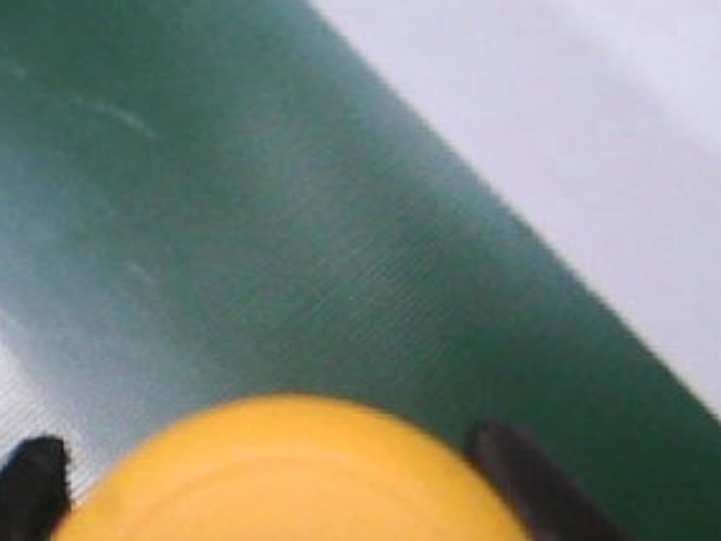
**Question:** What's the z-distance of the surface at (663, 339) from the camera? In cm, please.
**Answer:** 26.4 cm

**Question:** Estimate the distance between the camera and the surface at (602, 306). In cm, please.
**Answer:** 19.0 cm

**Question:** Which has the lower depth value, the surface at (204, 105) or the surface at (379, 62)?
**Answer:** The surface at (204, 105)

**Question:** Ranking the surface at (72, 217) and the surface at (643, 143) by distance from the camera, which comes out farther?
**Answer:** The surface at (643, 143)

